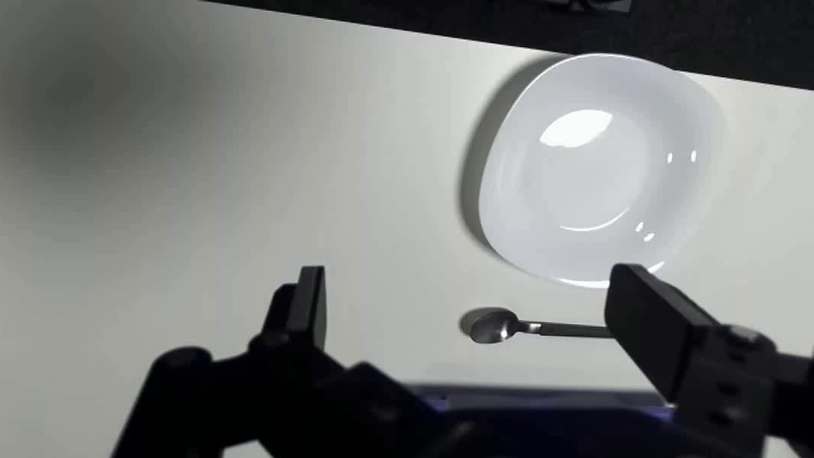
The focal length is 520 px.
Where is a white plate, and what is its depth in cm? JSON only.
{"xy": [599, 160], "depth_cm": 50.0}
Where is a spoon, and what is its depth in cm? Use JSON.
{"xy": [498, 323], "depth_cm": 53.7}
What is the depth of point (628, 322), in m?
0.150
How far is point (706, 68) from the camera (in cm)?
121.4
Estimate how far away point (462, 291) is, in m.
0.548
